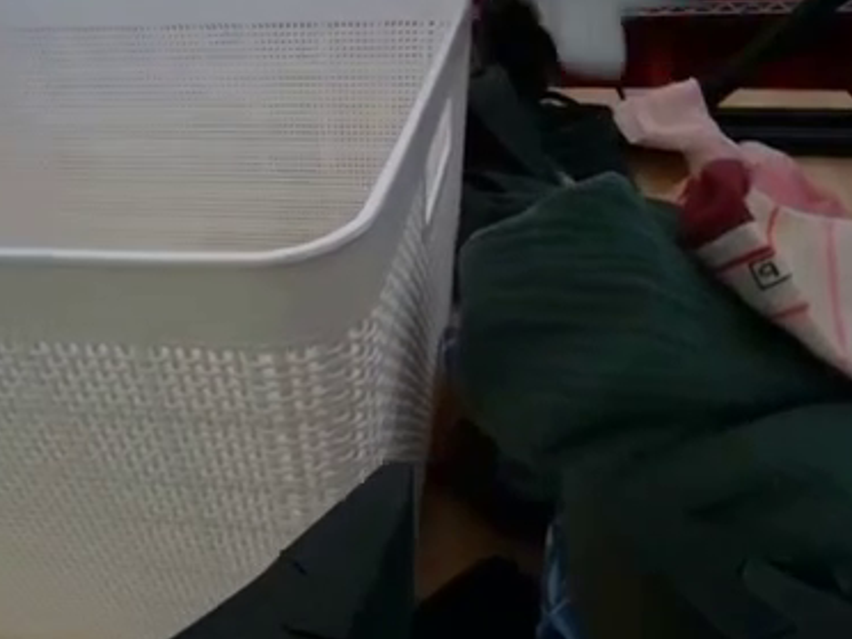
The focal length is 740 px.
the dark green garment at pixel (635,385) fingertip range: 10 centimeters.
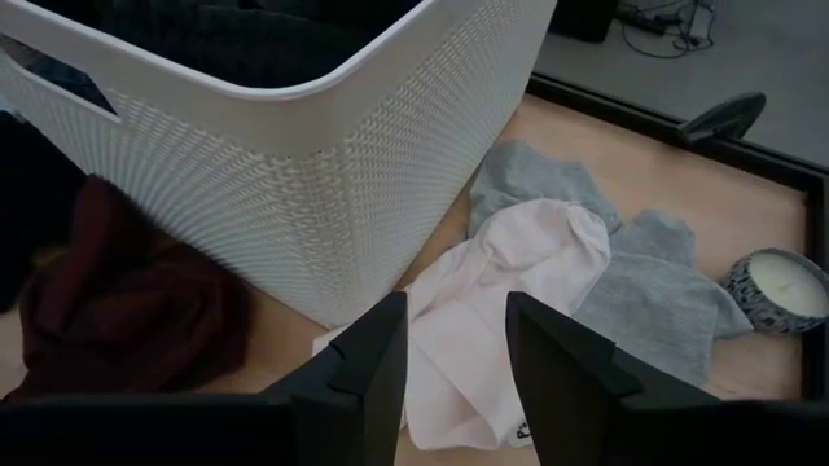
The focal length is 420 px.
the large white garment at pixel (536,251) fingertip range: 23 centimeters.
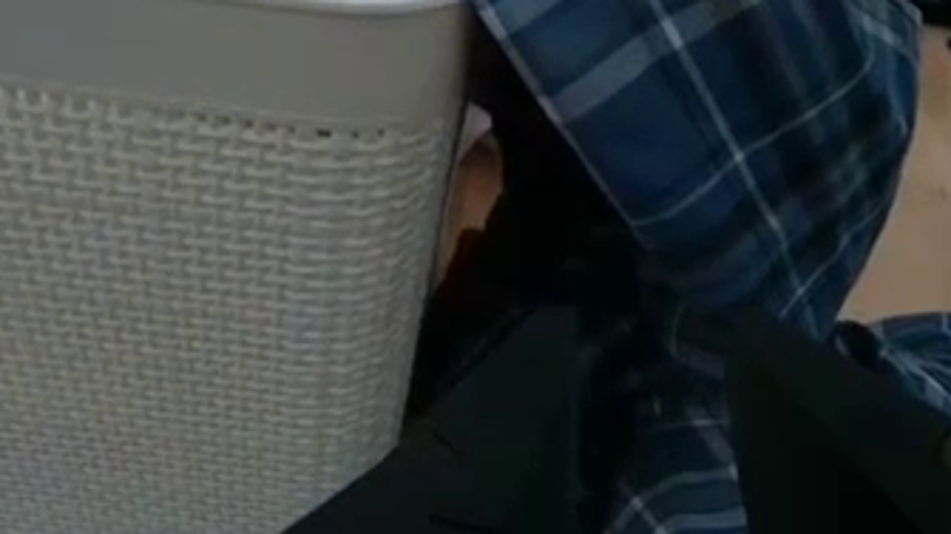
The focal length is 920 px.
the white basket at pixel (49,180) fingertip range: 10 centimeters.
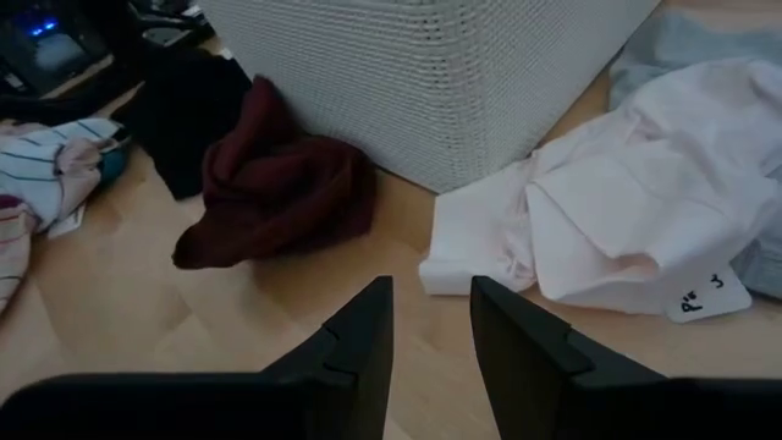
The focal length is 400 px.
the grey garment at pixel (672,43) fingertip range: 33 centimeters.
